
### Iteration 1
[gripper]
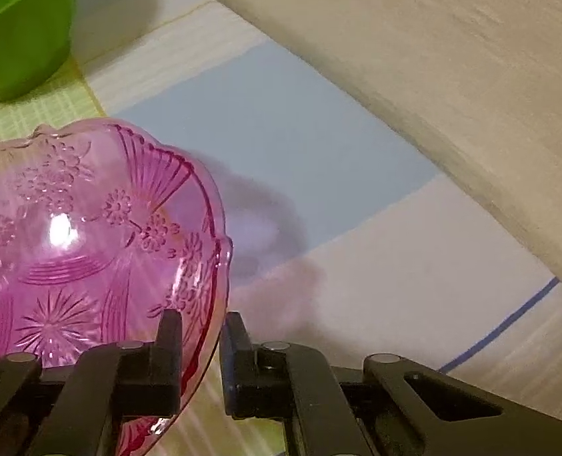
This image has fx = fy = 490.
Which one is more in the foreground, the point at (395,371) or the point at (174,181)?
the point at (395,371)

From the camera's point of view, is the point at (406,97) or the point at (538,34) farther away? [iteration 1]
the point at (406,97)

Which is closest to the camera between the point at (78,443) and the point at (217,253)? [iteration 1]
the point at (78,443)


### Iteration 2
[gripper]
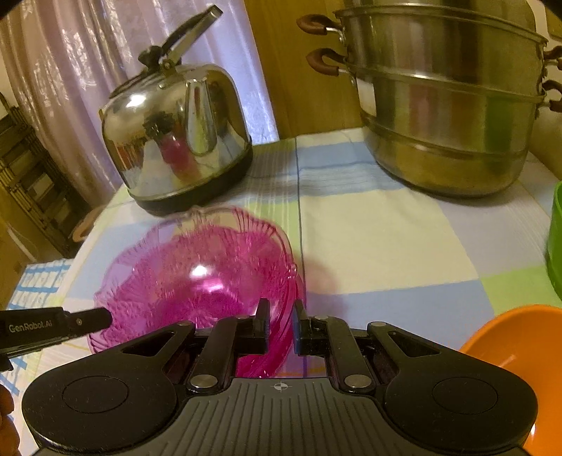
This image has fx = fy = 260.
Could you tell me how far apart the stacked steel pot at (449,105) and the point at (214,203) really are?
31.8 cm

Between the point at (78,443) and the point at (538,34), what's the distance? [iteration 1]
16.7 cm

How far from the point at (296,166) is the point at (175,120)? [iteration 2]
19.2 cm

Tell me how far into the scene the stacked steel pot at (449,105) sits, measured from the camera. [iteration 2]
18.6 cm

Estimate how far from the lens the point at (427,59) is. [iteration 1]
20.1 cm

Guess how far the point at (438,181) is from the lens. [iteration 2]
25.0 cm

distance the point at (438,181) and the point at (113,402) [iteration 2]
31.7 cm

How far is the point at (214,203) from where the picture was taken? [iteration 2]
36.2 cm

